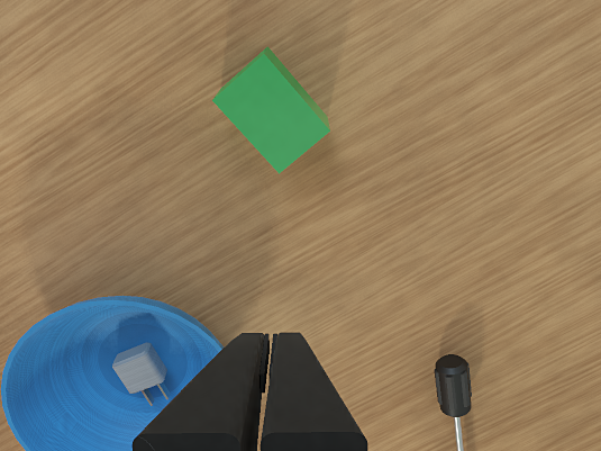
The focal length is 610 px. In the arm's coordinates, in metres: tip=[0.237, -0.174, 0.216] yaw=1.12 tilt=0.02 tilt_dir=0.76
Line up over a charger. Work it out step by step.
Charger: at (142, 370)
Going straight down, the gripper lands at: (288, 134)
Offset right in the image ~ -0.102 m
Offset up in the image ~ -0.168 m
Image right, in the arm's axes = (cos(yaw), sin(yaw)) = (cos(1.12), sin(1.12)) = (0.436, 0.900)
Image up, in the arm's axes = (-sin(yaw), cos(yaw)) = (-0.900, 0.436)
Move = offset right * image right + offset up * image up = -0.102 * (0.436, 0.900) + (-0.168) * (-0.900, 0.436) = (0.107, -0.165) m
Goal = tip + move = (0.237, -0.174) + (0.107, -0.165) = (0.344, -0.339) m
Length of the move = sqrt(0.107**2 + (-0.165)**2) = 0.197 m
Lined up before moving (within 0.02 m)? 0.197 >= 0.02, so no
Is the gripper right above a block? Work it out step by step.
Block: at (272, 110)
Going straight down, the gripper lands at: (288, 134)
Offset right in the image ~ -0.008 m
Offset up in the image ~ 0.013 m
Image right, in the arm's axes = (cos(yaw), sin(yaw)) = (cos(1.12), sin(1.12)) = (0.436, 0.900)
Image up, in the arm's axes = (-sin(yaw), cos(yaw)) = (-0.900, 0.436)
Move = offset right * image right + offset up * image up = -0.008 * (0.436, 0.900) + 0.013 * (-0.900, 0.436) = (-0.015, -0.002) m
Goal = tip + move = (0.237, -0.174) + (-0.015, -0.002) = (0.222, -0.176) m
Length of the move = sqrt((-0.015)**2 + (-0.002)**2) = 0.015 m
Lined up (within 0.02 m)? 0.015 < 0.02, so yes
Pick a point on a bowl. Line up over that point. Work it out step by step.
Bowl: at (82, 382)
Going straight down, the gripper lands at: (288, 134)
Offset right in the image ~ -0.149 m
Offset up in the image ~ -0.185 m
Image right, in the arm's axes = (cos(yaw), sin(yaw)) = (cos(1.12), sin(1.12)) = (0.436, 0.900)
Image up, in the arm's axes = (-sin(yaw), cos(yaw)) = (-0.900, 0.436)
Move = offset right * image right + offset up * image up = -0.149 * (0.436, 0.900) + (-0.185) * (-0.900, 0.436) = (0.102, -0.215) m
Goal = tip + move = (0.237, -0.174) + (0.102, -0.215) = (0.339, -0.389) m
Length of the move = sqrt(0.102**2 + (-0.215)**2) = 0.238 m
Lined up before moving (within 0.02 m)? 0.238 >= 0.02, so no
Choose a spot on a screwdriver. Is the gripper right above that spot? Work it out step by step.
Screwdriver: at (454, 391)
Going straight down, the gripper lands at: (288, 134)
Offset right in the image ~ 0.113 m
Offset up in the image ~ -0.188 m
Image right, in the arm's axes = (cos(yaw), sin(yaw)) = (cos(1.12), sin(1.12)) = (0.436, 0.900)
Image up, in the arm's axes = (-sin(yaw), cos(yaw)) = (-0.900, 0.436)
Move = offset right * image right + offset up * image up = 0.113 * (0.436, 0.900) + (-0.188) * (-0.900, 0.436) = (0.218, 0.020) m
Goal = tip + move = (0.237, -0.174) + (0.218, 0.020) = (0.455, -0.154) m
Length of the move = sqrt(0.218**2 + 0.020**2) = 0.219 m
Lined up (within 0.02 m)? 0.219 >= 0.02, so no
